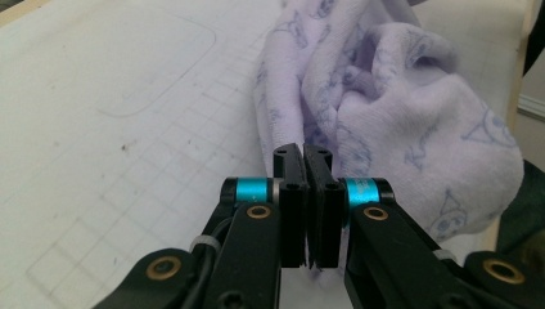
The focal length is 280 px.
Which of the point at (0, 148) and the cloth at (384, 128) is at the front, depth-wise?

The cloth at (384, 128) is in front.

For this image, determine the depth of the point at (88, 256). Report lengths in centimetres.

That's 17.8 centimetres.

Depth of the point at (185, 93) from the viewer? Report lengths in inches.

The depth is 10.1 inches.

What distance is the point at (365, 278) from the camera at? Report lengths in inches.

Roughly 2.8 inches from the viewpoint.

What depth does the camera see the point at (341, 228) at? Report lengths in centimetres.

Depth: 8.1 centimetres.

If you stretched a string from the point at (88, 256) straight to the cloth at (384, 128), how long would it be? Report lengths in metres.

I'd say 0.194 metres.

